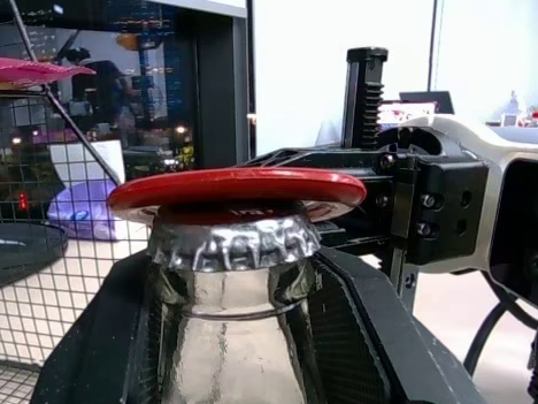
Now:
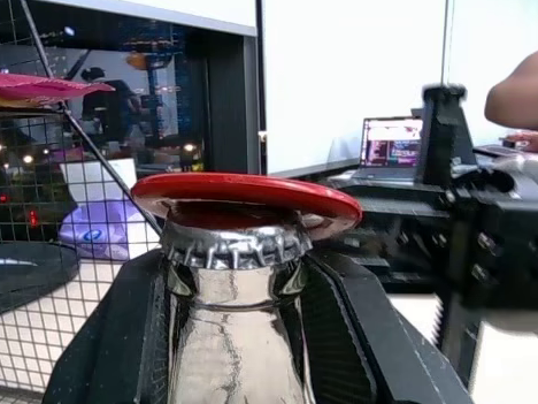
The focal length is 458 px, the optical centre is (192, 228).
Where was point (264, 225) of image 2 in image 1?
moved
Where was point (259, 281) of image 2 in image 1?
moved
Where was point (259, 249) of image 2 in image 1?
moved
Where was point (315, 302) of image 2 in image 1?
on the gripper
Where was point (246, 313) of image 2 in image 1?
moved
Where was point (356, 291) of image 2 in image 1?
on the gripper
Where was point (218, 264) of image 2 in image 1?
moved
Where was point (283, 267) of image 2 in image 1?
on the gripper
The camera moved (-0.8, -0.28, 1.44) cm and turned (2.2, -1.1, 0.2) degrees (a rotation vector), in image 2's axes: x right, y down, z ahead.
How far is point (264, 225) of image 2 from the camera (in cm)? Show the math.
Match in image 1: it moved, so can't triangulate
Depth: about 7.2 cm
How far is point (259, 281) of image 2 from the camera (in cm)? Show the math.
Match in image 1: it moved, so can't triangulate
Depth: about 7.1 cm
